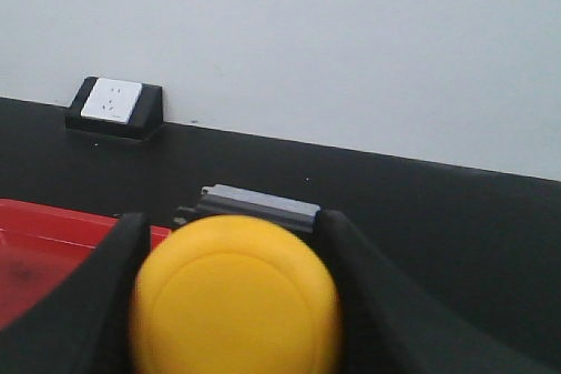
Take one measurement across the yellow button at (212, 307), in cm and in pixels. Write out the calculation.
Real size ≈ 3.7 cm
Opposite edges: (132, 307), (338, 307)
Apparent size = 338 - 132 = 206 px
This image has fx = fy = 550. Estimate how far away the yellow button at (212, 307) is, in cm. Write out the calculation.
Distance from the camera = focal length · real size / apparent size = 550 · 3.7 / 206 = 9.9 cm
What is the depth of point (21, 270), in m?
0.595
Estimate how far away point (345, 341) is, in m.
0.096
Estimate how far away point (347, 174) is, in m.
0.835
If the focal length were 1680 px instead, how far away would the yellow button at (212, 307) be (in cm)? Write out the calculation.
Distance from the camera = focal length · real size / apparent size = 1680 · 3.7 / 206 = 30.2 cm
